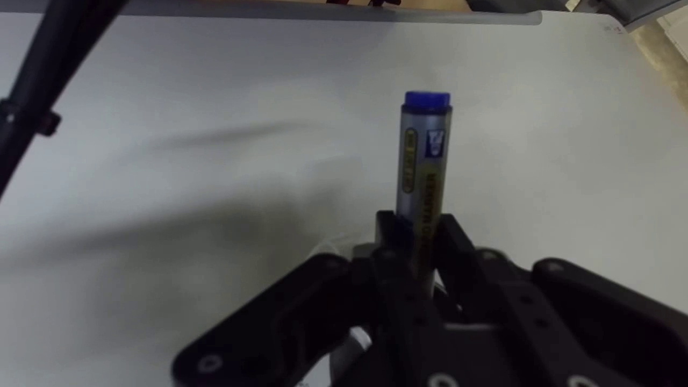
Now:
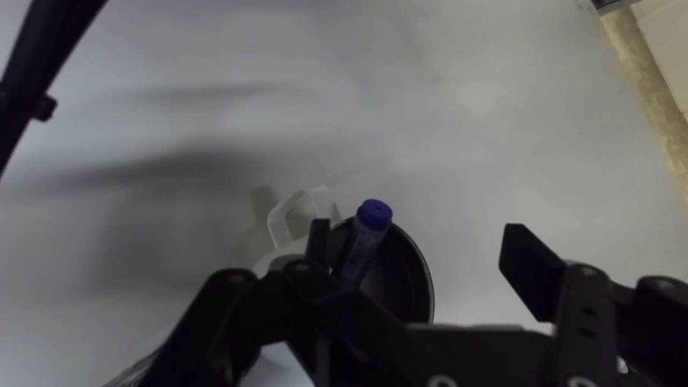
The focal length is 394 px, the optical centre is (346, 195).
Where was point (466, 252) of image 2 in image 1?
hidden
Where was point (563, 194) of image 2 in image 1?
[621, 231]
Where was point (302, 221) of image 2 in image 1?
hidden
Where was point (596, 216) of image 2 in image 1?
[664, 251]
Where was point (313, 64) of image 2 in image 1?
[331, 130]
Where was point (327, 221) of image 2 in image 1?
on the gripper
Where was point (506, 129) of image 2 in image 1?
[545, 168]
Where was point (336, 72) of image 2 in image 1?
[356, 134]
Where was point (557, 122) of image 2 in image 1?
[599, 152]
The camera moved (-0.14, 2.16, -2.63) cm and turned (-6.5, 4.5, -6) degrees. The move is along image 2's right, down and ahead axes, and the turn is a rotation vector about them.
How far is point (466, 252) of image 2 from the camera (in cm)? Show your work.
Same point in image 1: hidden, so can't triangulate
Depth by eye ≈ 40.0 cm
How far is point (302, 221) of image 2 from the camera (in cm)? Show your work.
Same point in image 1: hidden, so can't triangulate
Depth by eye ≈ 28.4 cm
